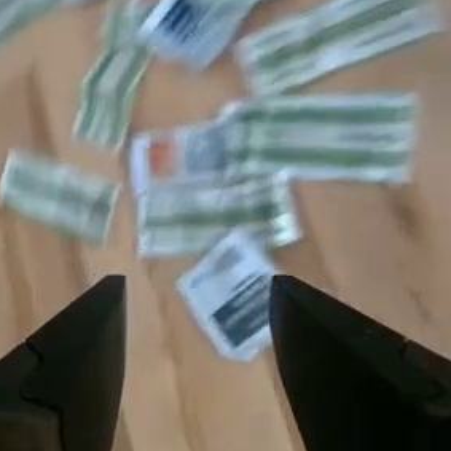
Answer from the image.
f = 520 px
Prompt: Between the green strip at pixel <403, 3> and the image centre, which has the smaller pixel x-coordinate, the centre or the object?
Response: the centre

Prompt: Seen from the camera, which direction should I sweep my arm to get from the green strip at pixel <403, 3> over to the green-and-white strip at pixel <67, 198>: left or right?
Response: left

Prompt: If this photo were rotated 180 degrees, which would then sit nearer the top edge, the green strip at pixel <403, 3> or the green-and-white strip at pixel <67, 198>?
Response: the green-and-white strip

